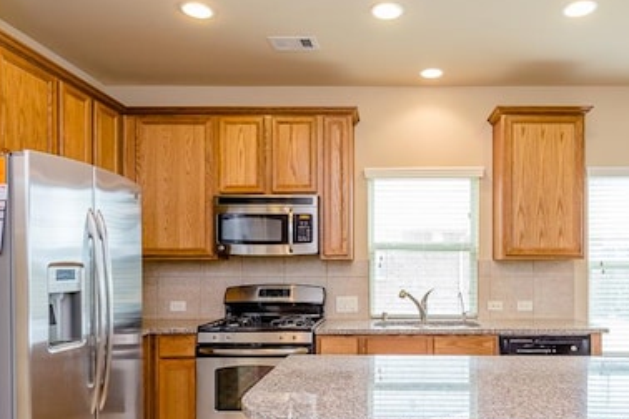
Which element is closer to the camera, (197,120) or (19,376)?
(19,376)

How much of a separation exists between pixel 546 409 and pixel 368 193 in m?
2.90

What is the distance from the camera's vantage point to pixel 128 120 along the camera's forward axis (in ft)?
13.4

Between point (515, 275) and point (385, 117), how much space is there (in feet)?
5.12

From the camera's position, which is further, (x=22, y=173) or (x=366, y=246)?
(x=366, y=246)

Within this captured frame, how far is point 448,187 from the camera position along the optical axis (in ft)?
13.4

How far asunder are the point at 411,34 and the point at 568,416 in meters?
2.55

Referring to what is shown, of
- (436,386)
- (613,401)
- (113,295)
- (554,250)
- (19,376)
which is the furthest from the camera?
(554,250)

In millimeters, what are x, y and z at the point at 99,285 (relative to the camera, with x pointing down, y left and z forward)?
(364, 991, 2674)

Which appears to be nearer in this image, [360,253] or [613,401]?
[613,401]

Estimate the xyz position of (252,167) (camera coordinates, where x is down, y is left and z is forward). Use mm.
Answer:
(-286, 419, 3966)

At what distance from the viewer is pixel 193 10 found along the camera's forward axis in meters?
3.15

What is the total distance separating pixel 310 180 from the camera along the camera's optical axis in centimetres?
390

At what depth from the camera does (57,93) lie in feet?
10.6

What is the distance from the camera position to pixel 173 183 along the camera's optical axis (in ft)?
13.2

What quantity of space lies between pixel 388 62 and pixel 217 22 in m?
1.14

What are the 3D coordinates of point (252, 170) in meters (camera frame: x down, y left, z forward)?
(-0.26, 0.42, 3.97)

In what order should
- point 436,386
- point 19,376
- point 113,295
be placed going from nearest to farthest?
point 436,386 < point 19,376 < point 113,295

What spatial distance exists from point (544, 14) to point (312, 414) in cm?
257

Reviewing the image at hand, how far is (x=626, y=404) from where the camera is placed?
4.52ft

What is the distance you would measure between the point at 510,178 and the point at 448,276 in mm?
874

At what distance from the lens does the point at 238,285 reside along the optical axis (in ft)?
13.8

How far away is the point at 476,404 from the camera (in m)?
1.44
